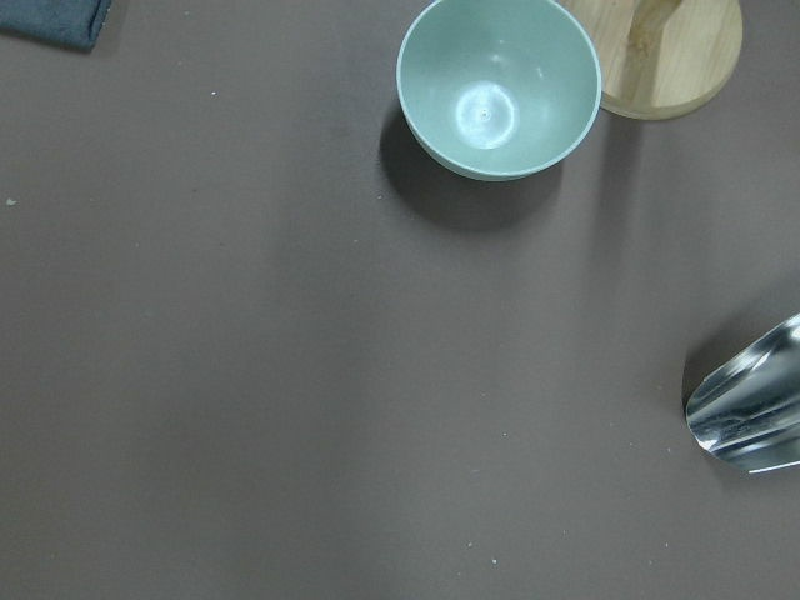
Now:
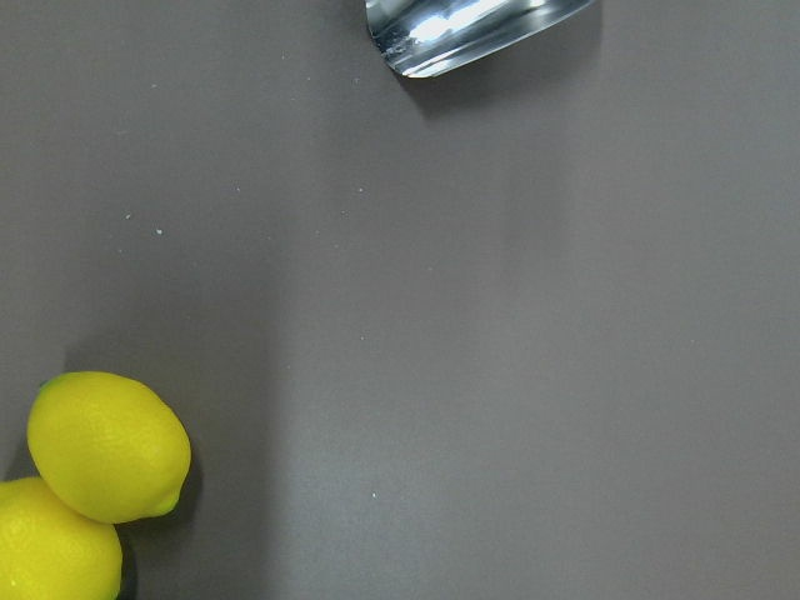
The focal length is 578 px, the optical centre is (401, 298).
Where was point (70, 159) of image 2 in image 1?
[427, 489]
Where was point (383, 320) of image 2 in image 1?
out of view
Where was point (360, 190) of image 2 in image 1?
[667, 548]
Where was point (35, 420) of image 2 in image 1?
out of view
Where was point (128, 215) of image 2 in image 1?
[468, 545]
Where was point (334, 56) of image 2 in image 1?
[654, 431]
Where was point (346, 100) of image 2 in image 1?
[661, 469]
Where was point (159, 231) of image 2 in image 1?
[493, 563]
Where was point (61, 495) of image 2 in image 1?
out of view
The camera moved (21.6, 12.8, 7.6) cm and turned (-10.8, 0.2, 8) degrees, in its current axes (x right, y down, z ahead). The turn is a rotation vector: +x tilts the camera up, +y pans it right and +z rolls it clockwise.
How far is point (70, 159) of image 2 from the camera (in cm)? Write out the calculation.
Match in image 1: (427, 489)
Lens distortion: small
Without the rotation = (427, 489) rotated by (10.8, -0.2, -8) degrees = (442, 369)
Parallax in x = 442 - 70 = 372 px
Pixels from centre = 442 - 401 = 41 px
Depth = (focal length * move right - pixels from centre * move ahead) / parallax = (578 * 21.6 - 41 * 7.6) / 372 = (12484.8 - 311.6) / 372 = 12173.2 / 372 = 32.7 cm
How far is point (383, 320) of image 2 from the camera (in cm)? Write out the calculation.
Match in image 1: out of view, so can't triangulate
Estimated depth ~ 33.6 cm
